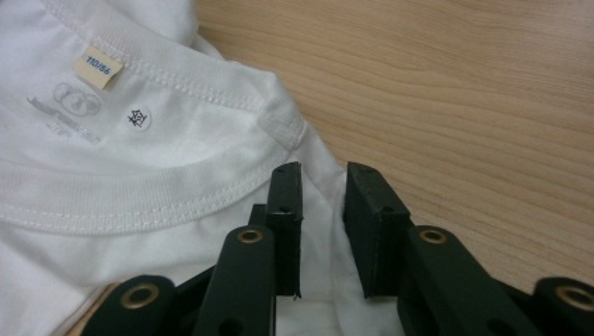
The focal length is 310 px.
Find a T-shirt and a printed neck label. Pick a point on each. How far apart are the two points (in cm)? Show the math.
T-shirt: at (140, 157), depth ~ 12.0 cm
Printed neck label: at (97, 66), depth ~ 13.6 cm
Difference in the image plane ~ 5.0 cm
Depth difference = 13.6 - 12.0 = 1.6 cm
Distance = sqrt(difference in the image plane**2 + depth difference**2) = sqrt(5.0**2 + 1.6**2) = 5.2 cm
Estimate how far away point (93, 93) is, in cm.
13.4
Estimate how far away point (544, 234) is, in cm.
10.9
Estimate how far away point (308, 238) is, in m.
0.093
